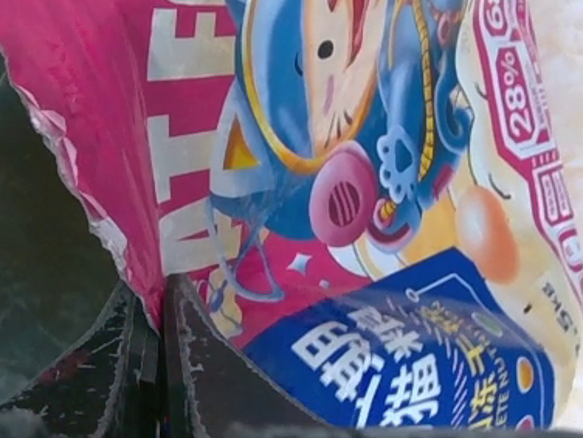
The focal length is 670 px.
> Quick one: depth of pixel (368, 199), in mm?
199
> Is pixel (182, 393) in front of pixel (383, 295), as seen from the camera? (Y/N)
Y
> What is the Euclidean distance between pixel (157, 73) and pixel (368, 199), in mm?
82
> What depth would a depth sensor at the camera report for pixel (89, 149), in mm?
116
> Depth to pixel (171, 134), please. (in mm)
143
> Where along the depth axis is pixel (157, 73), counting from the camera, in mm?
139
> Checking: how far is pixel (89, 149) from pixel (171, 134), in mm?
30
